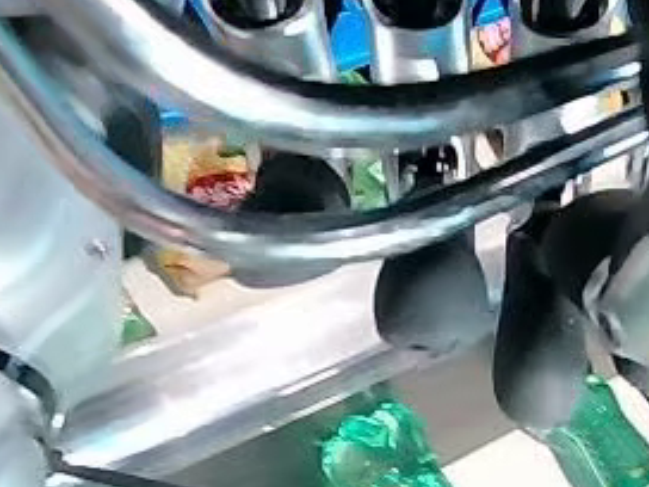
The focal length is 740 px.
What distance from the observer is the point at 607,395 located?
0.60 metres

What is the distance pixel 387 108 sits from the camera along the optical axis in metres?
0.10

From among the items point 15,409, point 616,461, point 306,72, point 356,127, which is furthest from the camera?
point 616,461

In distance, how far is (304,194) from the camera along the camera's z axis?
16.5cm

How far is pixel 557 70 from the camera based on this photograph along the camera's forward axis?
4.22 inches

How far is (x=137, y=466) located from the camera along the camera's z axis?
0.35 meters

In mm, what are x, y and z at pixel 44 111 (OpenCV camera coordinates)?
(-37, -17, 111)

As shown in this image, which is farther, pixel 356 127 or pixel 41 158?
pixel 41 158

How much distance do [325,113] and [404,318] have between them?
57 millimetres

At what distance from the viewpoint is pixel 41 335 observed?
0.18m

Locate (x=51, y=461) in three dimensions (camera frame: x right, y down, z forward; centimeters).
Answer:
(-7.0, 5.7, 20.0)

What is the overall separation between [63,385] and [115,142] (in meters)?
0.07

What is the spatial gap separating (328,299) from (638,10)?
0.34 meters

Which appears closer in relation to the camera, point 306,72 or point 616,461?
point 306,72

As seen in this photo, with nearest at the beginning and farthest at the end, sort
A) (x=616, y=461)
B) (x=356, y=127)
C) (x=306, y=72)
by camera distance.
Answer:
(x=356, y=127) < (x=306, y=72) < (x=616, y=461)

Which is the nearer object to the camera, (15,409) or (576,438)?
(15,409)

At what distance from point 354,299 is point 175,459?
123 mm

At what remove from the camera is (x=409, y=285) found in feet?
0.47

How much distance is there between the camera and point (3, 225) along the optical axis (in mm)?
180

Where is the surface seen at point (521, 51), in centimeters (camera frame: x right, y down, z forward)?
(3.6, -3.5, 13.9)

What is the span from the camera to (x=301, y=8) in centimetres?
12.6

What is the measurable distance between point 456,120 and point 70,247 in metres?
0.12

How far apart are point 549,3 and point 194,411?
0.938ft
